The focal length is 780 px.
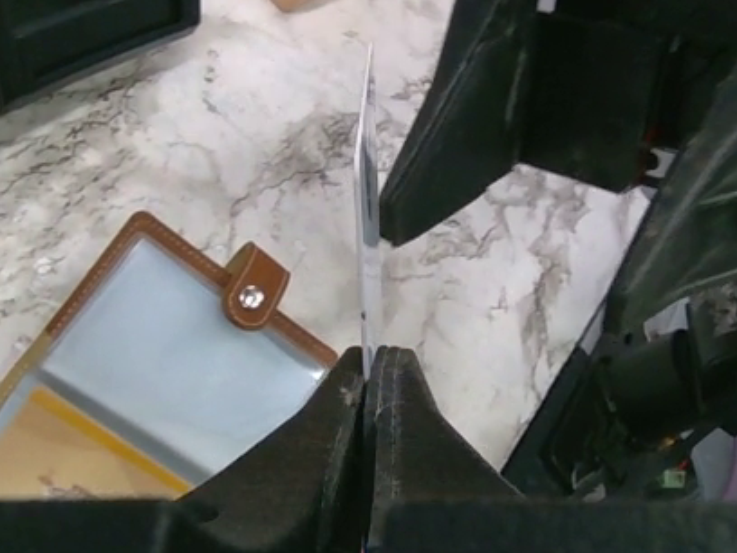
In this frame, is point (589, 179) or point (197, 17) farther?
point (197, 17)

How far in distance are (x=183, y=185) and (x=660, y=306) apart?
250 millimetres

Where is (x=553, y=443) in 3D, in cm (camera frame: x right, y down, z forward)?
(10.9, 9.9, 45.8)

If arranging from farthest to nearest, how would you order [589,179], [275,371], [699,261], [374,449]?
[275,371] > [589,179] > [699,261] > [374,449]

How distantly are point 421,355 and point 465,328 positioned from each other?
1.79 inches

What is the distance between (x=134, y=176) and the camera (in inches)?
13.95

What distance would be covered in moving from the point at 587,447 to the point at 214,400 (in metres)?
0.261

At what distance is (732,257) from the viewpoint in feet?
0.652

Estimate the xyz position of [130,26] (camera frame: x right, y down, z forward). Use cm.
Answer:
(-10.2, -10.8, 34.0)

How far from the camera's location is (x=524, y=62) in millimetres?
228

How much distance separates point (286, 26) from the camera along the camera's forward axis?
47.1 cm

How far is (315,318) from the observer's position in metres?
0.388

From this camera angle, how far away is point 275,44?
0.457m

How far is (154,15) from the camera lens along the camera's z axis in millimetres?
353

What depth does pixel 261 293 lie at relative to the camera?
29.9 cm

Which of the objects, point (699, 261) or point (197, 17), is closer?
point (699, 261)

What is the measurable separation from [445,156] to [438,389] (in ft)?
0.781

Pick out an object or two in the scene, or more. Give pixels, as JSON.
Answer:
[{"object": "card", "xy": [369, 194]}]
